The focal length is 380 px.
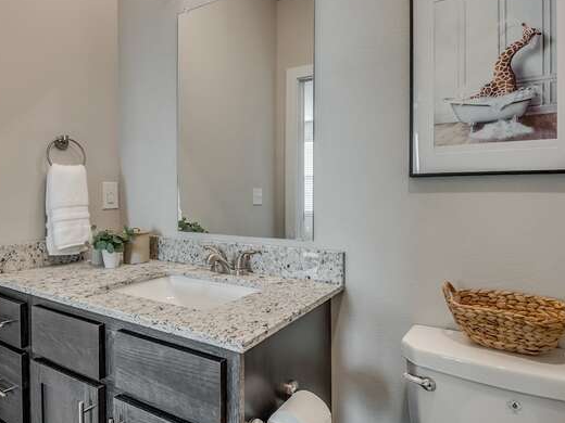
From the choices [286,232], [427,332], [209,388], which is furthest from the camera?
[286,232]

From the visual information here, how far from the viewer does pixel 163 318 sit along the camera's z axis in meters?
0.91

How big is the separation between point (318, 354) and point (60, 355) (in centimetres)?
78

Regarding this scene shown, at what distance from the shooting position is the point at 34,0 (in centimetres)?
145

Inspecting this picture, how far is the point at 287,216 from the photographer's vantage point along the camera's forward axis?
52.2 inches

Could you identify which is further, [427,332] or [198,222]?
[198,222]

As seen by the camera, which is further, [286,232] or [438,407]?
[286,232]

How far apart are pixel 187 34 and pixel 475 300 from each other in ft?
4.70

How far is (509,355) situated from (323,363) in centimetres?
53

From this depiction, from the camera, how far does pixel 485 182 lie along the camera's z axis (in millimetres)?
1019

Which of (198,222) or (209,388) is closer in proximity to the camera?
(209,388)

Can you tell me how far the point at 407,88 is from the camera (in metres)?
1.11

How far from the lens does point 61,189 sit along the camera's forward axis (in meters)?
1.47

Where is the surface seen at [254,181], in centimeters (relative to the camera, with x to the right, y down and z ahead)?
(-11, -11, 141)

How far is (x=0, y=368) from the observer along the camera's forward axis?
4.19 ft

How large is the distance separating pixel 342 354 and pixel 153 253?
93 cm

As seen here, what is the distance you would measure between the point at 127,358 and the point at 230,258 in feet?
1.84

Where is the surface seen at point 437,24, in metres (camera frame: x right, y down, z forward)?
(0.43, -0.52, 1.06)

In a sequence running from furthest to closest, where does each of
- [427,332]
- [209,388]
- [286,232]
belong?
[286,232] > [427,332] > [209,388]

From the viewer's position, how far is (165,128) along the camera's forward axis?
5.31 ft

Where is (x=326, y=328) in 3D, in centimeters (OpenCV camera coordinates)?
(14, 38, 122)

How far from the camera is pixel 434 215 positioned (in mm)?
1081

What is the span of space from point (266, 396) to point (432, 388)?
1.32 ft
